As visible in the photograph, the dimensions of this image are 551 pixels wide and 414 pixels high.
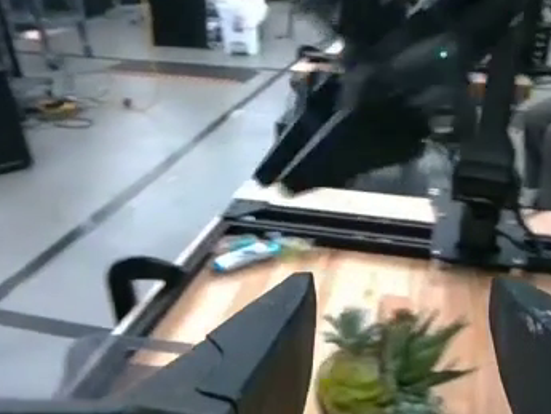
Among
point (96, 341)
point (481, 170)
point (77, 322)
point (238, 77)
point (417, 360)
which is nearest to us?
point (417, 360)

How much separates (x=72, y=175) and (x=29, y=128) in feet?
3.123

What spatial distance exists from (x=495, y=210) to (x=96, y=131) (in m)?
3.528

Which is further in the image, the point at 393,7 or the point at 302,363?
the point at 393,7

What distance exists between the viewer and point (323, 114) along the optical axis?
341mm

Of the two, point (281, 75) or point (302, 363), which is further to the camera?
point (281, 75)

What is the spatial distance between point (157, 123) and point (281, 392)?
395.5 centimetres

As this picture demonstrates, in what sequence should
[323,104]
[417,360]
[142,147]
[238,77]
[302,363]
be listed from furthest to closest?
[238,77]
[142,147]
[417,360]
[323,104]
[302,363]

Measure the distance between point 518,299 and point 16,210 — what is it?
3.067 metres

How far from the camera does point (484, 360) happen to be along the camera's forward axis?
1.743 feet

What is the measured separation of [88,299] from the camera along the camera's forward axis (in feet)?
7.000

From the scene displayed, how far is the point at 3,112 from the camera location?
3136 mm

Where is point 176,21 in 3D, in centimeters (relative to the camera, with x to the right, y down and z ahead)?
(-99.0, -190.6, 555.0)

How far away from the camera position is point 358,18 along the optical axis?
301 millimetres

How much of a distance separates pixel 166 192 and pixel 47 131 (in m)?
1.383

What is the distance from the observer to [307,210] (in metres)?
0.821

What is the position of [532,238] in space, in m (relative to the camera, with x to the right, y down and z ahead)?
(0.360, 0.045, 0.678)

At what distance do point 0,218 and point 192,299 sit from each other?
2.438m

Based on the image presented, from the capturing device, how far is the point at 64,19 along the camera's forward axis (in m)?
5.302

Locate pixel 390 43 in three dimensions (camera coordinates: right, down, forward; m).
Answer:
(0.070, -0.099, 0.306)

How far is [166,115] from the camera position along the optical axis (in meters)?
4.063

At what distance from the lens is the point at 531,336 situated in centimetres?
8.0
